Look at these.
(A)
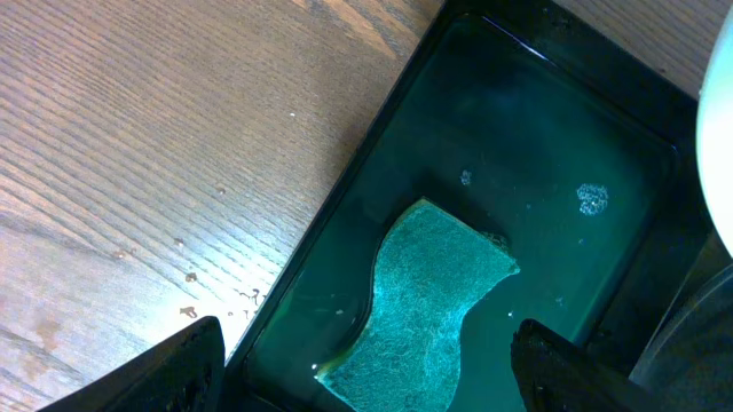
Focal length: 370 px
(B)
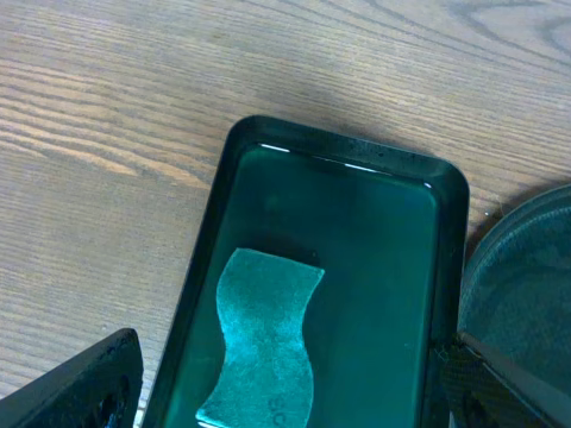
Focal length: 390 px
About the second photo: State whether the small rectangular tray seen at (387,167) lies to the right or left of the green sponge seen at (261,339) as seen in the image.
right
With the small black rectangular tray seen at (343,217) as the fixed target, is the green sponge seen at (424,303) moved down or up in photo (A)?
up
